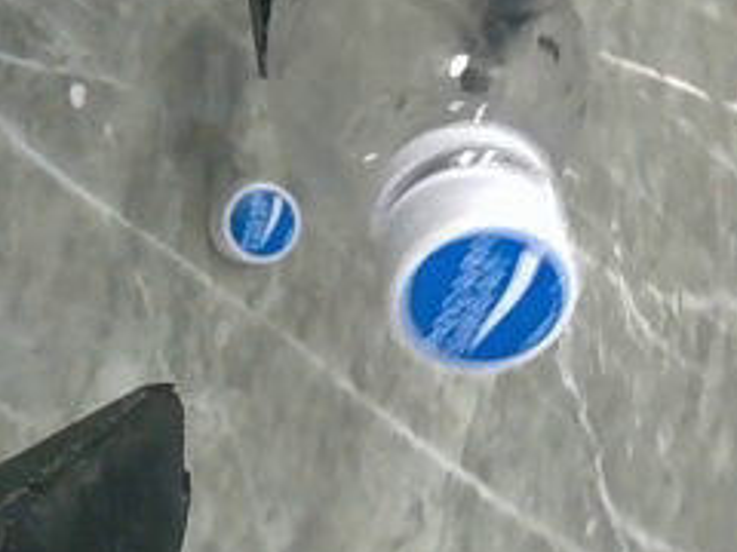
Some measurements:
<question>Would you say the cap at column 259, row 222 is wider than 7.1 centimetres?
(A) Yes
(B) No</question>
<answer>(B) No</answer>
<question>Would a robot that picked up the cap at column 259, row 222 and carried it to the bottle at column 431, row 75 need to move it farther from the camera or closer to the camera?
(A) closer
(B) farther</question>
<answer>(A) closer</answer>
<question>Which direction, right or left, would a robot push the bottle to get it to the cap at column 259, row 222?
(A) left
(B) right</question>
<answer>(A) left</answer>
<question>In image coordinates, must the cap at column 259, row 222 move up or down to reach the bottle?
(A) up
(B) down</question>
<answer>(A) up</answer>
